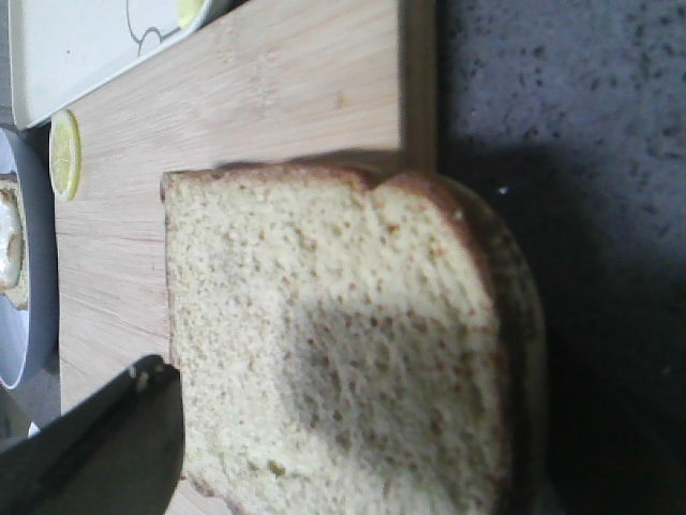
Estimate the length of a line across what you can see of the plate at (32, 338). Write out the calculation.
Physical span ~ 18.5 cm
Opposite edges: (29, 147), (29, 378)
Span in the image = 378 - 147 = 231 px
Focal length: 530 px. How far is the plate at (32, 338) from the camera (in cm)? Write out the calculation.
Depth = focal length * physical span / span in the image = 530 * 18.5 / 231 = 42.4 cm
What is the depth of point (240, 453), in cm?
17.0
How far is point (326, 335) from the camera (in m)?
0.14
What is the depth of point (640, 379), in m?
0.11
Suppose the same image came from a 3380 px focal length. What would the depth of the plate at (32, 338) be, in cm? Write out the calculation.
Depth = focal length * physical span / span in the image = 3380 * 18.5 / 231 = 270.7 cm
